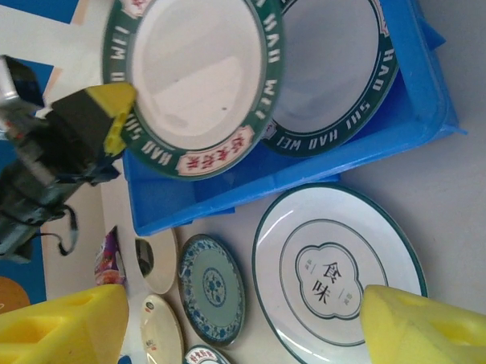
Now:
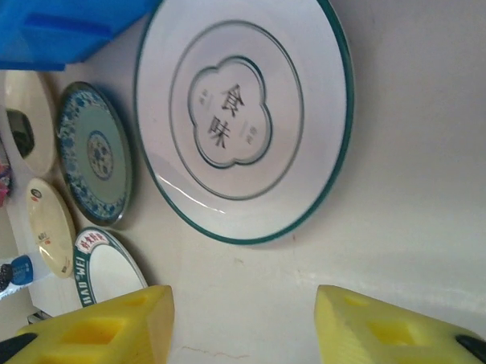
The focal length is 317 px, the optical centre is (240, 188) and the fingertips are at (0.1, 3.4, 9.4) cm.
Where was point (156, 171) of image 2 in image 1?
[268, 311]
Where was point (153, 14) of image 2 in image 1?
[274, 203]
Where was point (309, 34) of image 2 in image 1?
[390, 246]
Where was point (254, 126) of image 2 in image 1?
[350, 293]
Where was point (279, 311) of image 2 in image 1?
out of view
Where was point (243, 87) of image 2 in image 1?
[340, 265]
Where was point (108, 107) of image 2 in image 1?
[225, 253]
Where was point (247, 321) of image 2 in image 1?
out of view
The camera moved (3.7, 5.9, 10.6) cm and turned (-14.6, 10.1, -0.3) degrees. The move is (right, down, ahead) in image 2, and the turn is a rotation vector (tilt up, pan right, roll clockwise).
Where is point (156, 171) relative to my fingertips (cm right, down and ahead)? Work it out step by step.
Match in image 1: (268, 311)
Lens distortion: small
Without the rotation = (268, 311) rotated by (14.6, -10.1, 0.3) degrees = (211, 225)
Disparity in x = 211 - 156 = 55 px
Pixels from centre = 211 - 240 = -29 px
Depth = (focal length × move right - pixels from centre × move ahead) / disparity = (317 × 3.7 - (-29) × 10.6) / 55 = (1172.9 - (-307.4)) / 55 = 1480.3 / 55 = 26.9 cm
Right of the camera = (x - centre x) × depth / focal length = (156 - 240) × 26.9 / 317 = -7.1 cm
Down from the camera = (y - centre y) × depth / focal length = (171 - 188) × 26.9 / 317 = -1.4 cm
Offset = (right, down, depth) - fingertips = (-7.1, -1.4, 26.9) - (0.1, 3.4, 9.4) = (-7.2, -4.8, 17.5) cm
Between the fingers? no
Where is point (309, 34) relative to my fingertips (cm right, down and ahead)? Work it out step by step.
Match in image 1: (390, 246)
Lens distortion: small
Without the rotation = (390, 246) rotated by (14.6, -10.1, 0.3) degrees = (325, 164)
Disparity in y = 164 - 34 = 130 px
Pixels from centre = 164 - 188 = -24 px
Depth = (focal length × move down - pixels from centre × move ahead) / disparity = (317 × 5.9 - (-24) × 10.6) / 130 = (1870.3 - (-254.4)) / 130 = 2124.7 / 130 = 16.3 cm
Right of the camera = (x - centre x) × depth / focal length = (309 - 240) × 16.3 / 317 = 3.5 cm
Down from the camera = (y - centre y) × depth / focal length = (34 - 188) × 16.3 / 317 = -7.9 cm
Offset = (right, down, depth) - fingertips = (3.5, -7.9, 16.3) - (0.1, 3.4, 9.4) = (3.4, -11.3, 6.9) cm
Between the fingers? no
